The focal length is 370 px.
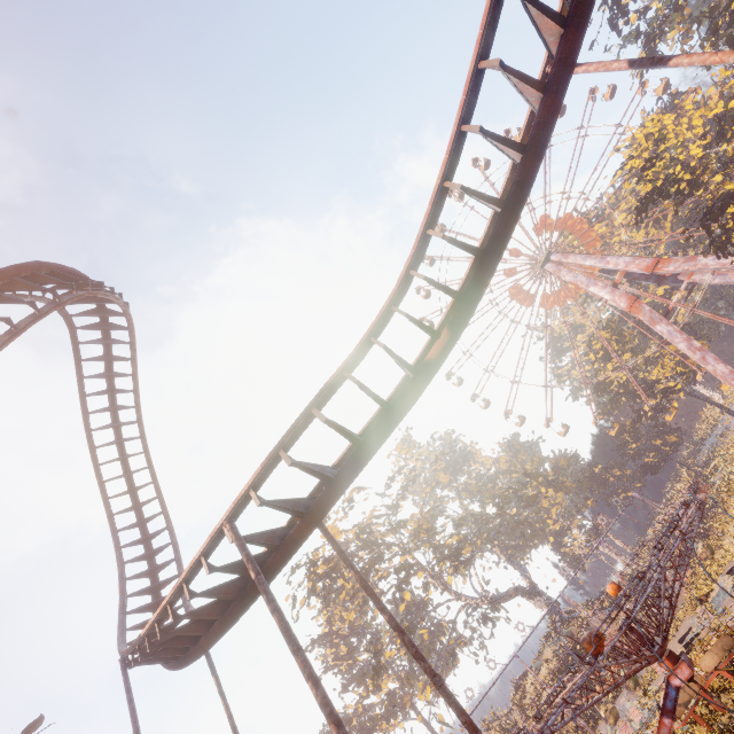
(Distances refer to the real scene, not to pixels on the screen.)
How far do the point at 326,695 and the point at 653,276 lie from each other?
53.1m

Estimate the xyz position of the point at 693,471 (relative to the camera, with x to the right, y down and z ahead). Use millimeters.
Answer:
(46481, 14949, 52281)

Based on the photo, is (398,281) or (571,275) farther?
(571,275)

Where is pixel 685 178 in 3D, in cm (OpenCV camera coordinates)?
(2551, -1512, 2942)

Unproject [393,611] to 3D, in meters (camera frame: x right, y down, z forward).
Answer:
(4.71, 42.83, 64.19)

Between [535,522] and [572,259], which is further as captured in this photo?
[535,522]

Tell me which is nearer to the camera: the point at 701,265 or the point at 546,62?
the point at 546,62

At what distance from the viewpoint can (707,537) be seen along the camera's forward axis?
3475 cm

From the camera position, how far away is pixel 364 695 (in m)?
50.1

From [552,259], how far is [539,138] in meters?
46.6

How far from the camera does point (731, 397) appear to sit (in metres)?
62.0

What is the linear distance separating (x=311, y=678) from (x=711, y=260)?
47113mm

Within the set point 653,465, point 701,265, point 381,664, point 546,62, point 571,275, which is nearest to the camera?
point 546,62

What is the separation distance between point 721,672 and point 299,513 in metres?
15.9

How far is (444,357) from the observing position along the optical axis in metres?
7.26

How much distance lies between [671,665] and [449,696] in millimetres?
9282

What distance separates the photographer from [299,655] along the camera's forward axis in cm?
524

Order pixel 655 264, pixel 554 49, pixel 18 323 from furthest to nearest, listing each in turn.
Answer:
pixel 655 264 → pixel 18 323 → pixel 554 49

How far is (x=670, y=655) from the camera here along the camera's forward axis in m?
10.5

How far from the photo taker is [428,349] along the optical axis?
8664mm

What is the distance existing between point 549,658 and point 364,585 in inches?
1529

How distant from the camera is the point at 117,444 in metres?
18.5

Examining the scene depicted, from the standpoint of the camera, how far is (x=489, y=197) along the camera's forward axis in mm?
6445
